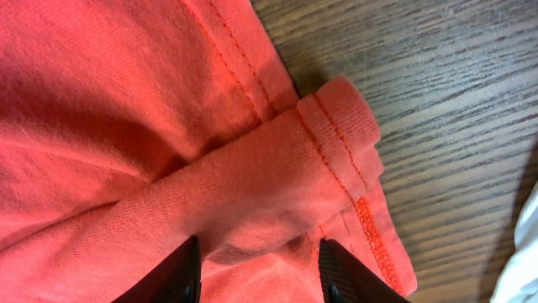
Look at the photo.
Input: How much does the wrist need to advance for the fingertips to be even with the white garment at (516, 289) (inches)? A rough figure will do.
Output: 1 in
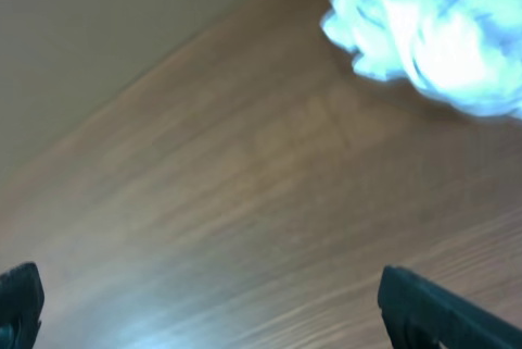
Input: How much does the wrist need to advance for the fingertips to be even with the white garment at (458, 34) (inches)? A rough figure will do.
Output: 10 in
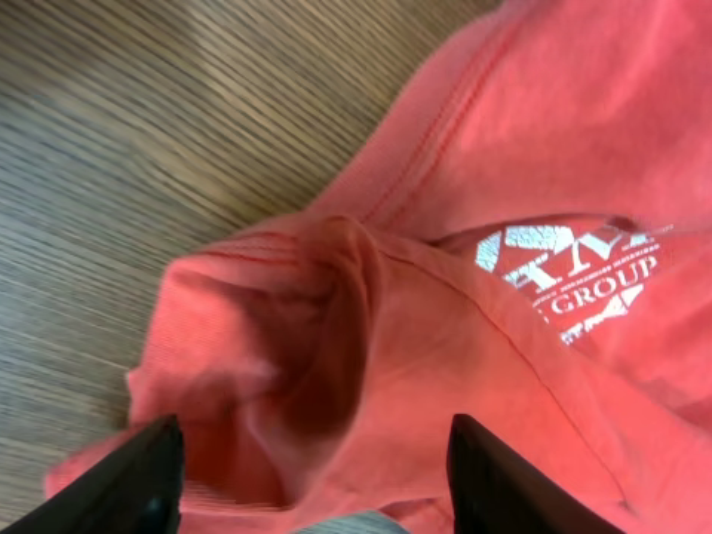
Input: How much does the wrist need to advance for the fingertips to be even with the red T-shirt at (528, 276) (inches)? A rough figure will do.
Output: 3 in
